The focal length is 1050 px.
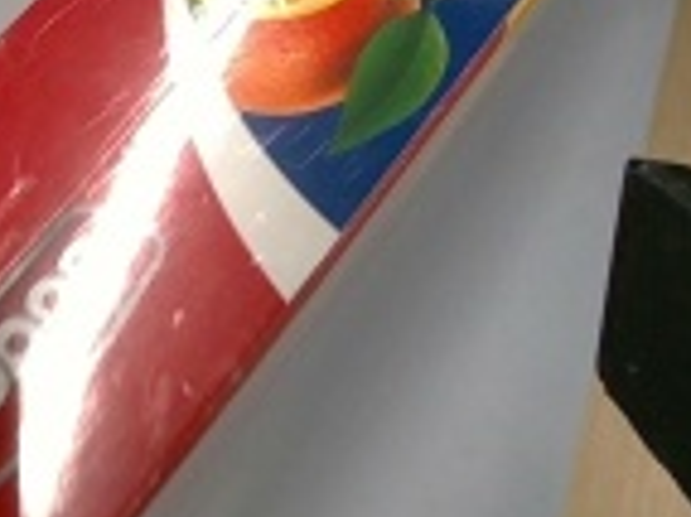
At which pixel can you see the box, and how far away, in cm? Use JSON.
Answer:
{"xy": [195, 118], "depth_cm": 16.1}

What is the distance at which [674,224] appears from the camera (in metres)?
0.10

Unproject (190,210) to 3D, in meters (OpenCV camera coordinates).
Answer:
(-0.023, -0.007, 0.155)

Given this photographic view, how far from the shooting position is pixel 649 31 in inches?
10.22

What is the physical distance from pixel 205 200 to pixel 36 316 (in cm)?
3.1

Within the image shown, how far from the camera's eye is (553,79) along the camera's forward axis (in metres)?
0.25

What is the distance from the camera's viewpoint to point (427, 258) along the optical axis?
0.23 metres

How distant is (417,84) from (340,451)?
3.00 inches

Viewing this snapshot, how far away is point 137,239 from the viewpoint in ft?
0.49

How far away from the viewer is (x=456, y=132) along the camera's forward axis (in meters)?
0.24

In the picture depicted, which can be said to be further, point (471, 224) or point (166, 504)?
point (471, 224)

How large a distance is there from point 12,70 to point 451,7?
7.2 centimetres

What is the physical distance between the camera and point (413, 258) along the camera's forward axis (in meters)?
0.23

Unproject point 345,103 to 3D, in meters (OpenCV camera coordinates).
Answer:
(-0.001, -0.024, 0.166)

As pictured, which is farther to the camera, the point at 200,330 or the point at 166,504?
the point at 166,504

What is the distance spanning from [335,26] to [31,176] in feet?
0.18

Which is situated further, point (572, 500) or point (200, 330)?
point (572, 500)

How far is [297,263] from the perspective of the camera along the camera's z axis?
15.4 cm
